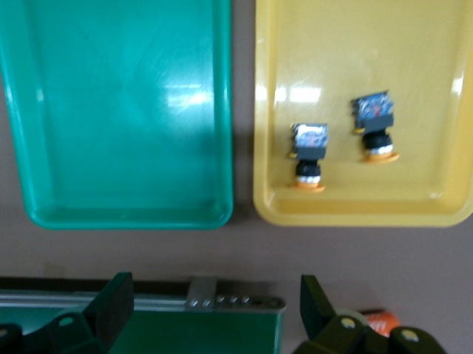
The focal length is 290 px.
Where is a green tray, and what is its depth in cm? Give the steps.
Pixel: (118, 110)
Opposite edges: (9, 114), (230, 114)
Size in pixels = 230 - 9 = 221 px
Actual size: about 25.0 cm
Depth = focal length * actual size / size in pixels = 290 * 25.0 / 221 = 32.8 cm
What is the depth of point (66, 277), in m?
0.390
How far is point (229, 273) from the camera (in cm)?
38.5
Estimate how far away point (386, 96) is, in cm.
30.9
